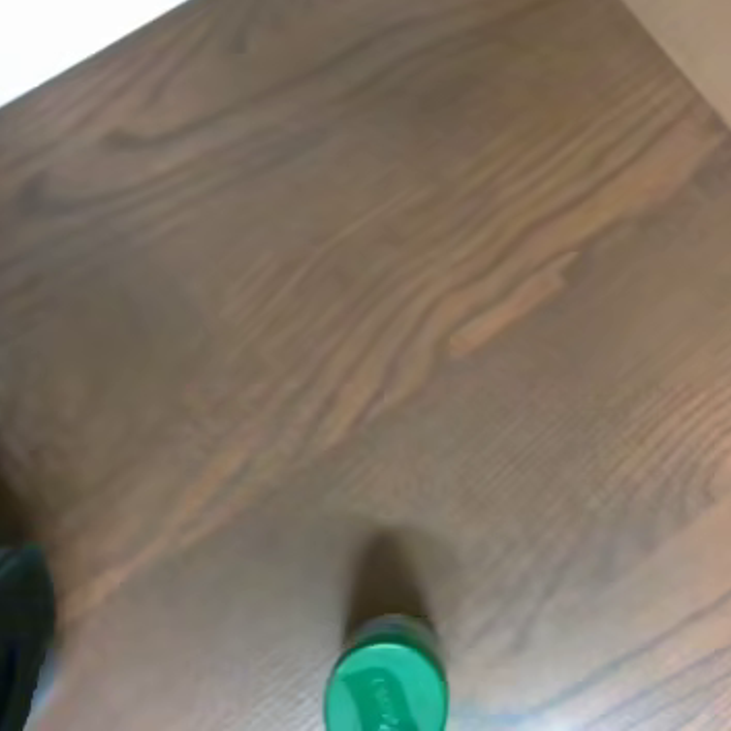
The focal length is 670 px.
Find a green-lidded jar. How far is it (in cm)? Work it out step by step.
Pixel: (389, 692)
Endpoints: (333, 673), (442, 673)
Size in the image = 442 - 333 = 109 px
Physical size ~ 5.8 cm
Distance = focal length * physical size / size in the image = 670 * 5.8 / 109 = 35.7 cm
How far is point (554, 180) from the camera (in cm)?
49.6
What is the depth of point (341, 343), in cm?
47.0
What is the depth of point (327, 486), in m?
0.451
